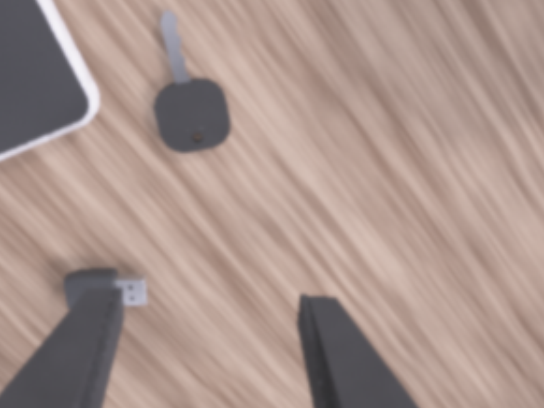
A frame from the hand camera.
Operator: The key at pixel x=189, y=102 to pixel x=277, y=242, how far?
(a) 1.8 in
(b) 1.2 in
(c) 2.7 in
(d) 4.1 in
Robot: (c)
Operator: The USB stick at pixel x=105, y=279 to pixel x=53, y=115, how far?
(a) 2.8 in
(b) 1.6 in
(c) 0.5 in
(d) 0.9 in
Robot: (a)
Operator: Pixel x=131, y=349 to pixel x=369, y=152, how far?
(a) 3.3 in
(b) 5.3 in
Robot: (b)
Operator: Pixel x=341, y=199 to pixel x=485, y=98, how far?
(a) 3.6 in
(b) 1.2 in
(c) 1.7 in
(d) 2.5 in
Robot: (d)
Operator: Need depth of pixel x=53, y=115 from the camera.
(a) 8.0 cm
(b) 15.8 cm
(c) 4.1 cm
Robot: (b)
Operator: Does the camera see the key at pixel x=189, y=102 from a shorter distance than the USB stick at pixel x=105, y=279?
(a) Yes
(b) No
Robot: (a)
